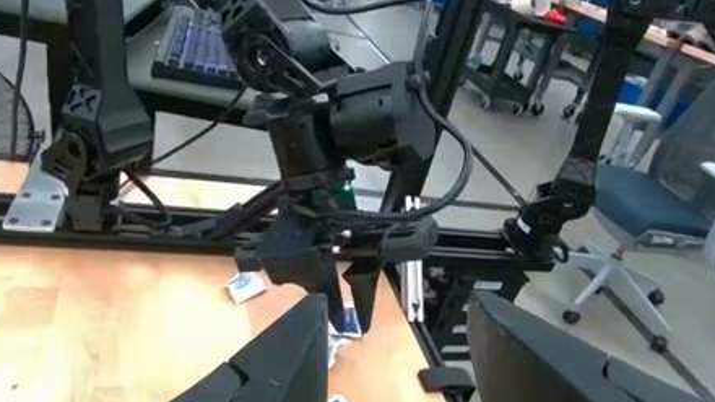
Input: Camera-to-point at [418, 336] range? Reply in plain English.
Output: The camera is separated from the point at [418, 336] by 59.3 cm.
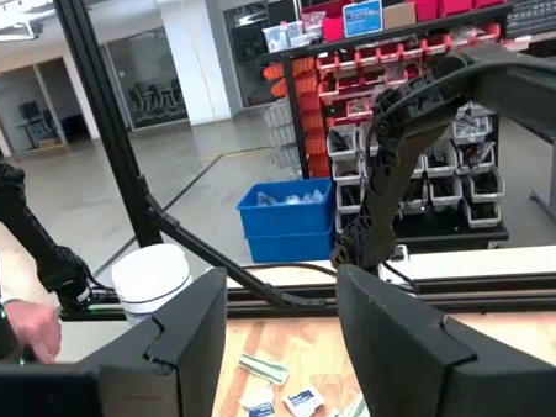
Input: Camera-to-point at [106, 207] range? Reply in plain English.
Output: The camera is separated from the point at [106, 207] by 371.9 cm.
